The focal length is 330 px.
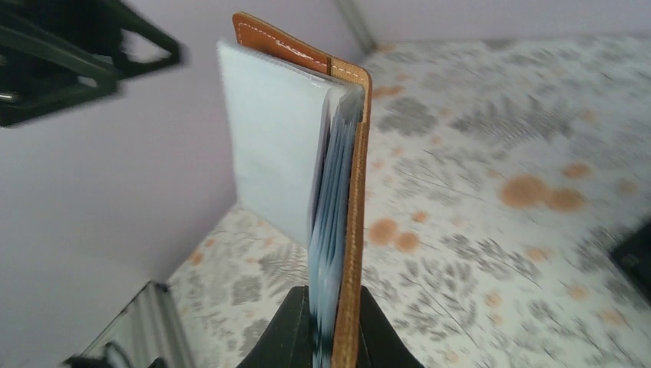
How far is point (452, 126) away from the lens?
1.603 feet

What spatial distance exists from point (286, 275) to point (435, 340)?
0.24 m

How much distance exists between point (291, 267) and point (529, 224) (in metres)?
0.32

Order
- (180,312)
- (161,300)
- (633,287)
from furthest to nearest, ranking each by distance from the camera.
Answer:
(161,300) > (180,312) > (633,287)

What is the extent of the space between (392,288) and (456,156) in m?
0.20

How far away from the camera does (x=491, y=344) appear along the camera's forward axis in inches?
11.73

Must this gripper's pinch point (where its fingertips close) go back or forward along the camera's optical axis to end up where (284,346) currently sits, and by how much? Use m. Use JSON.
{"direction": "back", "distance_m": 0.035}

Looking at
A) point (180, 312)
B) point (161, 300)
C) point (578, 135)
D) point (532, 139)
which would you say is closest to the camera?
point (578, 135)

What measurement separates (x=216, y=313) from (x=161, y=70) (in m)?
0.41

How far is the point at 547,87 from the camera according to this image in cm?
43.7

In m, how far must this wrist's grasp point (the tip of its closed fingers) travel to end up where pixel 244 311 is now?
0.45

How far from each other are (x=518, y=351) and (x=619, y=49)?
1.298 ft

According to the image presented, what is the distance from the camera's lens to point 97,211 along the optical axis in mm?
594

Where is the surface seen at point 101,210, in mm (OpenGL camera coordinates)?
(-412, -43, -598)

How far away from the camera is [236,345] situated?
0.46 m

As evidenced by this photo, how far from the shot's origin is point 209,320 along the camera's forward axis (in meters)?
0.52

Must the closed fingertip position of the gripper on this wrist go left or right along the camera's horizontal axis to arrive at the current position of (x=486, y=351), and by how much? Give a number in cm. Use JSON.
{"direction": "right", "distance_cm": 14.3}

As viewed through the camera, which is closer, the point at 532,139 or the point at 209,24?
the point at 532,139

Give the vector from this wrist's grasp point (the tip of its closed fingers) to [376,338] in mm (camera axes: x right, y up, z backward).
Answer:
(7, 5, 33)

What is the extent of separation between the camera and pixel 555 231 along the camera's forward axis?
12.84 inches

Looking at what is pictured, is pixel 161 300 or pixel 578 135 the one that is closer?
pixel 578 135

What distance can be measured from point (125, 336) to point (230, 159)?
0.40 meters

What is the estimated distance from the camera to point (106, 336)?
0.66 metres

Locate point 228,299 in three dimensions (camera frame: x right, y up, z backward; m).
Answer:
(-0.159, -0.182, -0.531)

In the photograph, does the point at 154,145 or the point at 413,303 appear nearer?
the point at 413,303

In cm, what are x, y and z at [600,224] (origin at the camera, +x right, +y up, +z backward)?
(25.8, -3.5, -30.8)

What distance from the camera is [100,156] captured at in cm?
57.0
